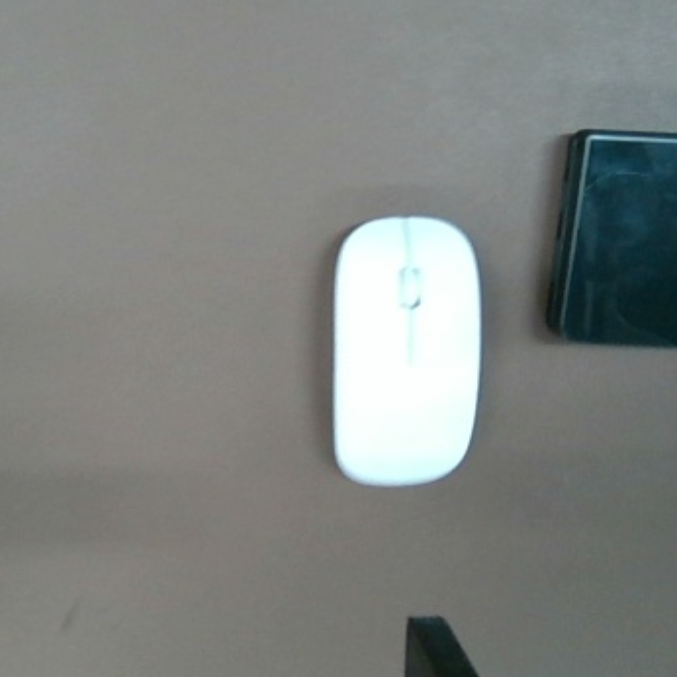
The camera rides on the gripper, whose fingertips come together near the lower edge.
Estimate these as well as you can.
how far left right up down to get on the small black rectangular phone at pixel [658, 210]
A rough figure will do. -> right: 18 cm; up: 12 cm
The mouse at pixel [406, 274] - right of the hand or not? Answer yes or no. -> yes
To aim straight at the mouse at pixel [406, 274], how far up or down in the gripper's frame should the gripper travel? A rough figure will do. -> up: 9 cm
